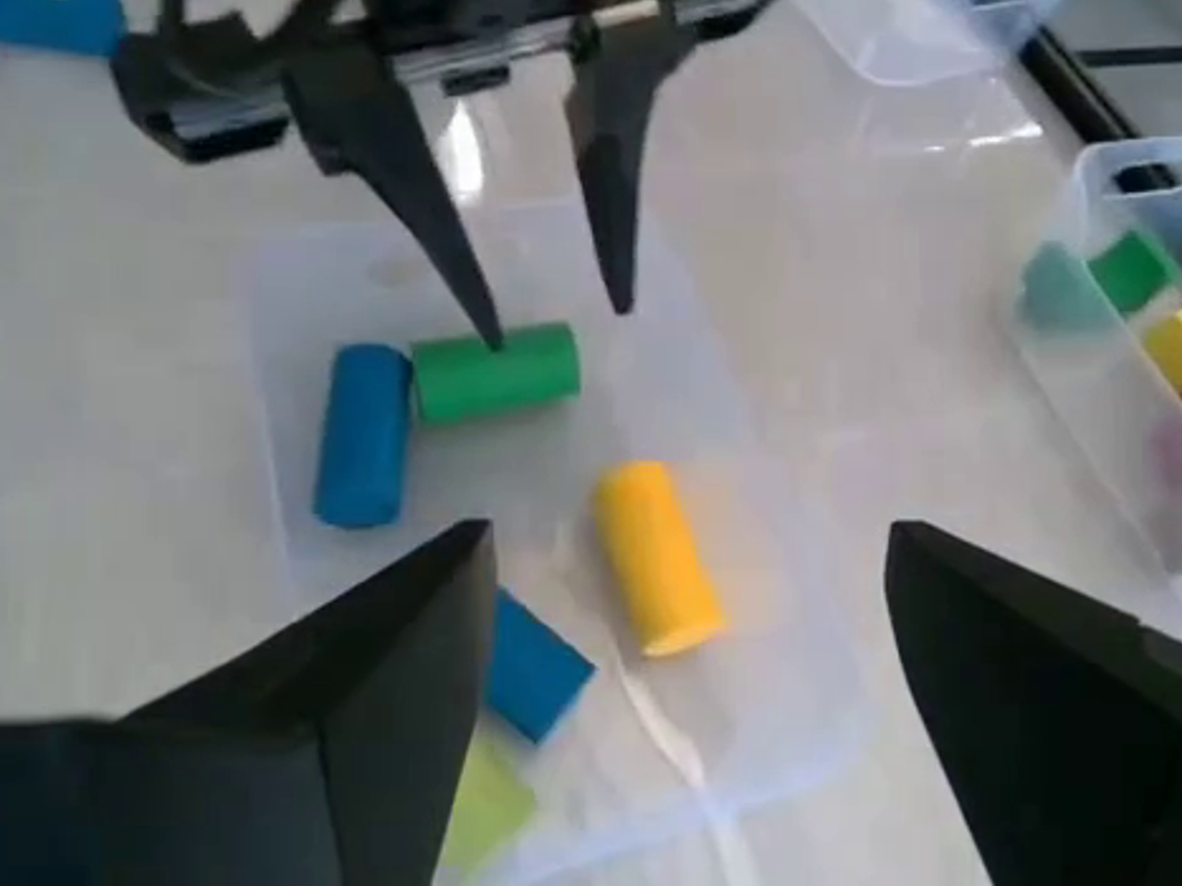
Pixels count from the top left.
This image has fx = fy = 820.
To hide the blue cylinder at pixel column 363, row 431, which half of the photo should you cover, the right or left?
Left.

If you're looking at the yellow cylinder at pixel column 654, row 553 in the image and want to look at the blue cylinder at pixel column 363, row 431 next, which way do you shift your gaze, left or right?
Left.

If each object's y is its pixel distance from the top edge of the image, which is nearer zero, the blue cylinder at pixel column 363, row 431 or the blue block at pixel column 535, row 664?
The blue cylinder.

